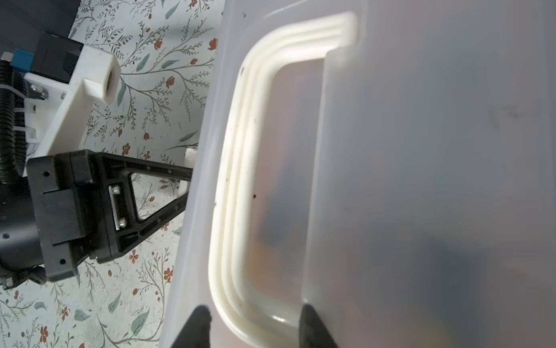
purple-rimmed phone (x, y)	not in this picture
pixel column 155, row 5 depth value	39.8 cm
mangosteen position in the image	not in view
